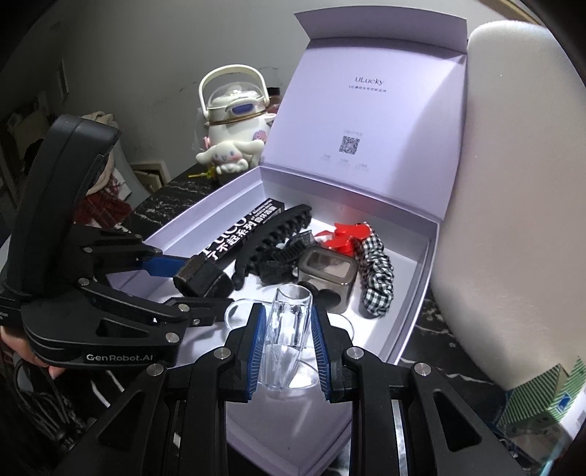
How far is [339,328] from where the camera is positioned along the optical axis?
9.4 cm

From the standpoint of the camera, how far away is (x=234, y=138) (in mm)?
253

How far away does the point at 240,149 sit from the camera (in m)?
0.25

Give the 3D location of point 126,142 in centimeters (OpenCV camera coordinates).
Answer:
(-82.2, -54.5, 83.1)

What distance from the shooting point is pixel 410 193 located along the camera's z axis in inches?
7.17

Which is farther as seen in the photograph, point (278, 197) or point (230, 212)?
point (278, 197)

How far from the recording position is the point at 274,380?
11.0cm

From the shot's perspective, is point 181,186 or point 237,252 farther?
point 181,186

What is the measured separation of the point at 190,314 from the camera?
11.7 centimetres

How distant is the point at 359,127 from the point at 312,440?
0.908 feet

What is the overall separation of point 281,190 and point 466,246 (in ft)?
0.70

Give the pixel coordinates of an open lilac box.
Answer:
[400, 326]

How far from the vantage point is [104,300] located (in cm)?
8.6

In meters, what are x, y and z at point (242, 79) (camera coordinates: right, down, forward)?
(-0.117, -0.426, 0.438)

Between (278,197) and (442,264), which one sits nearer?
(442,264)

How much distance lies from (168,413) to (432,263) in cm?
17.5

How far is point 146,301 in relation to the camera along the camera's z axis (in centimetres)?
10.1

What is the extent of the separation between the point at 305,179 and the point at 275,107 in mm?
267

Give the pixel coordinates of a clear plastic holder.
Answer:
[289,330]
